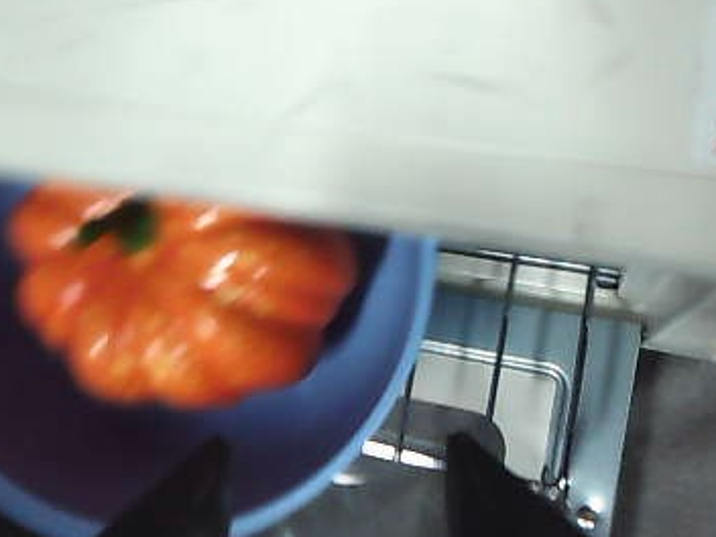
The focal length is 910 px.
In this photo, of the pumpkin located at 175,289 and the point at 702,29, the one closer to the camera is the point at 702,29.
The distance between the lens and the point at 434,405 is 12.7 inches.
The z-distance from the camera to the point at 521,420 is 11.9 inches.
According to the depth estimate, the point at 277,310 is 8.0 inches from the camera.
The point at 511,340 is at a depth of 12.1 inches.
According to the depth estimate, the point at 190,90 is 5.3 inches from the camera.
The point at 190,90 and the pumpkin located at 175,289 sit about 3.0 inches from each other.
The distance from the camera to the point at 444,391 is 12.3 inches.
